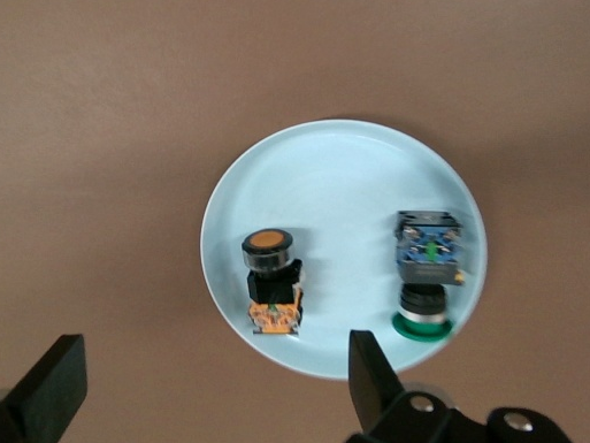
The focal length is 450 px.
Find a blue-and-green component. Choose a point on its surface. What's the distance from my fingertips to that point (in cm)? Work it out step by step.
Where the fingertips would meet: at (220, 341), depth ≈ 16.4 cm
Blue-and-green component: at (427, 234), depth ≈ 26.9 cm
Forward = object depth - fingertip depth = 26.9 - 16.4 = 10.5 cm
Right of the fingertips ≈ 11.9 cm
Down from the fingertips ≈ -2.5 cm
Straight-line distance = √(forward² + right² + down²) = √(10.5² + 11.9² + (-2.5)²) = 16.1 cm
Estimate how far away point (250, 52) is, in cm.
29.2
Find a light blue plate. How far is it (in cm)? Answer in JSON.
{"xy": [330, 182], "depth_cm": 29.8}
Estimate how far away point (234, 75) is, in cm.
29.8
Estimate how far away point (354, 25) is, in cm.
27.6
